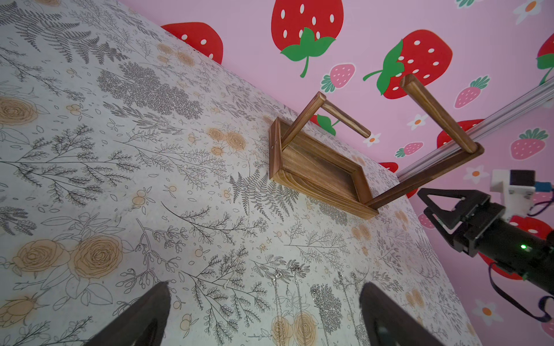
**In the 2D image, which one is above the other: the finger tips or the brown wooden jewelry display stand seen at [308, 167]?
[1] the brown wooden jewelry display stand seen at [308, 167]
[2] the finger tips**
1

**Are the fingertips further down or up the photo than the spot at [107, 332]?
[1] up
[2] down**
1

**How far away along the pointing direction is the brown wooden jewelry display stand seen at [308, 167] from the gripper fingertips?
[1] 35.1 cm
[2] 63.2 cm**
1

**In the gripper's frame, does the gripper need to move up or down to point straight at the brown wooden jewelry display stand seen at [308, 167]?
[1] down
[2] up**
1

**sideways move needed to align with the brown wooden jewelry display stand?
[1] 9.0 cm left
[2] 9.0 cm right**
2

